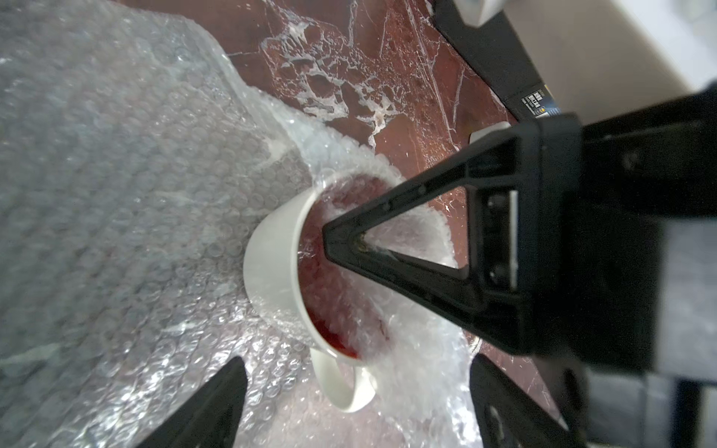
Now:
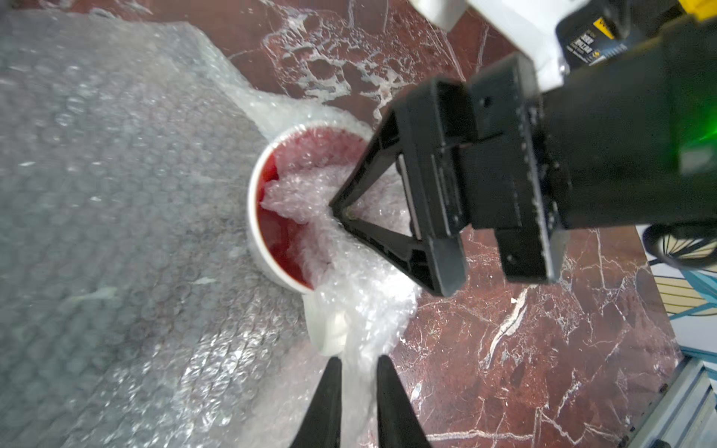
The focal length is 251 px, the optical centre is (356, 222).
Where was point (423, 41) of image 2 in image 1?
[413, 72]
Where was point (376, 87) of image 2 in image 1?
[372, 113]
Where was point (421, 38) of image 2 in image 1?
[411, 69]
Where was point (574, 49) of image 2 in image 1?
[526, 102]
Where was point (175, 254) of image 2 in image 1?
[144, 293]
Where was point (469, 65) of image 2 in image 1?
[449, 102]
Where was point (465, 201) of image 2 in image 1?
moved
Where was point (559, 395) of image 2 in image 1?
hidden
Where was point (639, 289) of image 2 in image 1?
hidden
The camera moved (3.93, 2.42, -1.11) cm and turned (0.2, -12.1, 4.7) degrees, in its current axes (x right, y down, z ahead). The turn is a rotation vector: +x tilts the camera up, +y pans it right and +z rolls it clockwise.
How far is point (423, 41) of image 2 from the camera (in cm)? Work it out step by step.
Same point in image 1: (413, 72)
Lens distortion: small, but non-square pixels can throw off triangulation
Depth ≈ 30.2 cm
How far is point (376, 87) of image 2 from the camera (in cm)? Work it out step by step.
Same point in image 1: (372, 113)
Lens distortion: small, but non-square pixels can throw off triangulation
Depth ≈ 25.9 cm
